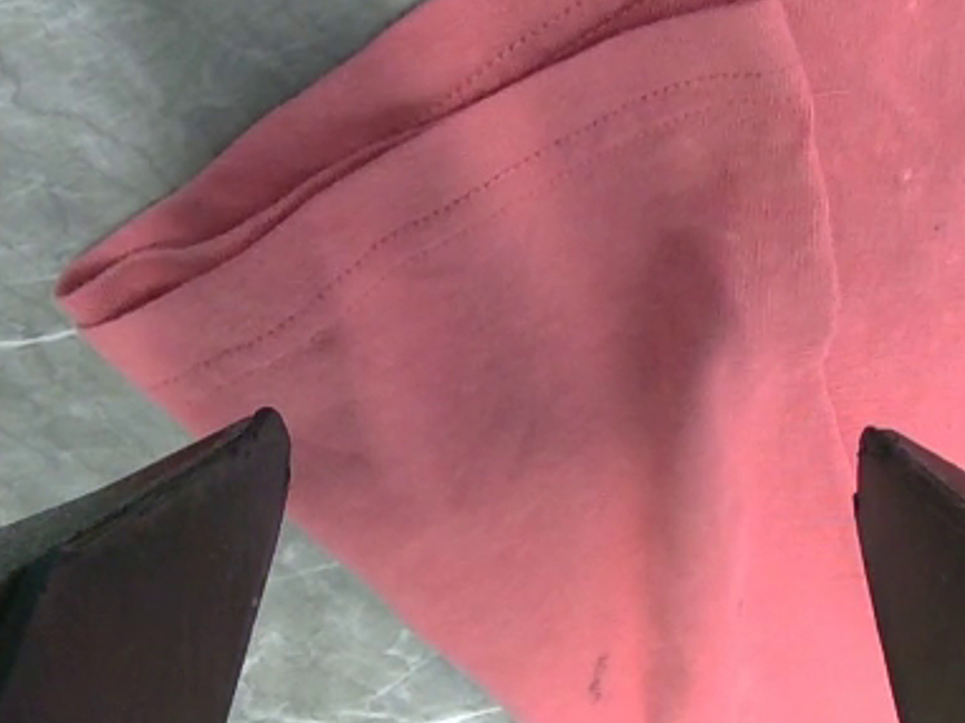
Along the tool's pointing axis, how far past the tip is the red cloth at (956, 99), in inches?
3.2 inches from the fingertips.

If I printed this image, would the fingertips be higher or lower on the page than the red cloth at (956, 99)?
The fingertips are lower in the image.

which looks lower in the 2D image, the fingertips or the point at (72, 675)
In the 2D image, the point at (72, 675) appears lower than the fingertips.

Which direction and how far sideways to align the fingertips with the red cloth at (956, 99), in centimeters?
That's 7.5 centimeters to the right.

